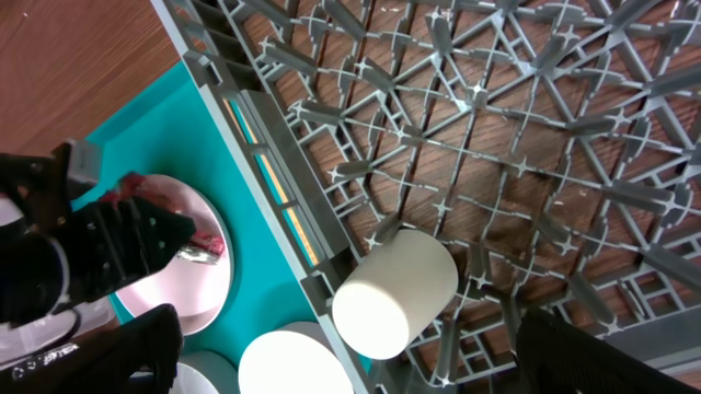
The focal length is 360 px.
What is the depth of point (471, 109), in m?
0.286
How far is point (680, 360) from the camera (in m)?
0.217
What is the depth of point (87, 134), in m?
0.446
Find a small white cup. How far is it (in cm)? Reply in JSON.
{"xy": [395, 290], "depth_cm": 22.6}
